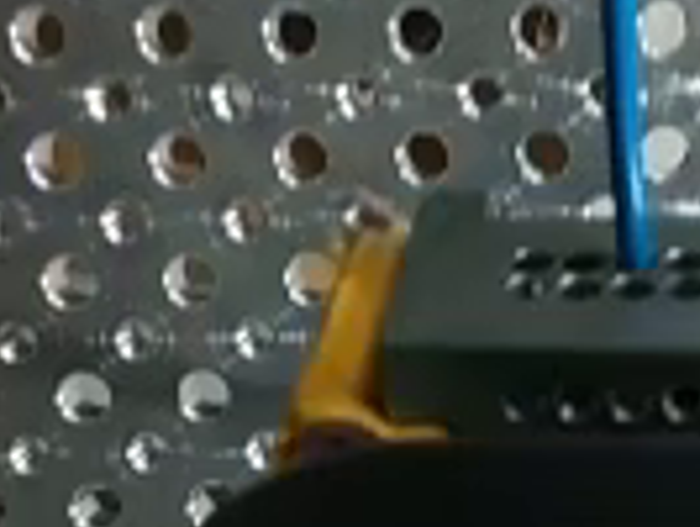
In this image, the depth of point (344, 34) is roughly 26.4 cm.
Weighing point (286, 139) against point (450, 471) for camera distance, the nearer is point (450, 471).
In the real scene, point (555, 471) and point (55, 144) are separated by 20.4 cm, point to point.
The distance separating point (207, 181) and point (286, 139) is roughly 1.5 cm.
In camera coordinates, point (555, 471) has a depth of 8.1 cm.
